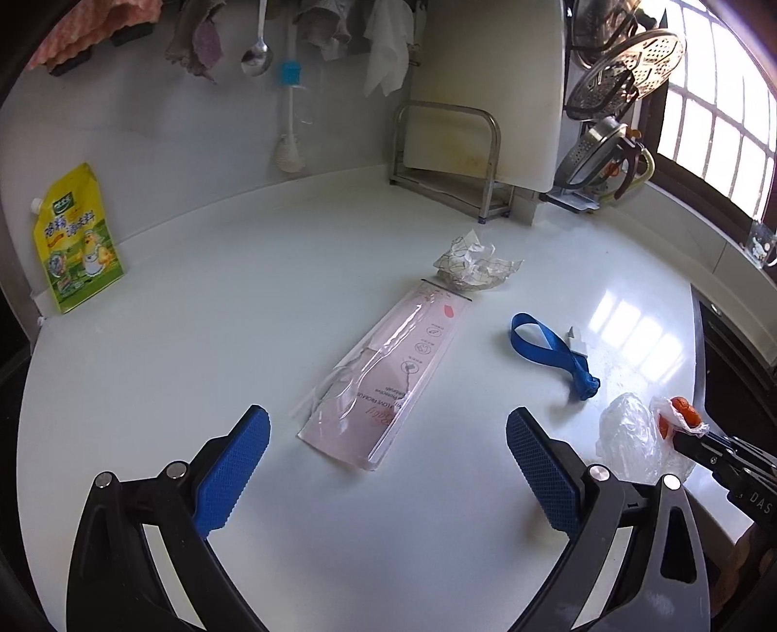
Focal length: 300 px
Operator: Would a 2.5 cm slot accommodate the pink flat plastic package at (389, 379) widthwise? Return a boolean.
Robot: False
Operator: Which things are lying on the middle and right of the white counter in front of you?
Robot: Pink package, crumpled wrapper, blue strap, plastic bag
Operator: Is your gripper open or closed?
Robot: Open
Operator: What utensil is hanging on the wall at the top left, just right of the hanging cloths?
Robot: Spoon
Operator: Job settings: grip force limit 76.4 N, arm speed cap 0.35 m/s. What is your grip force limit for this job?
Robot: 76.4 N
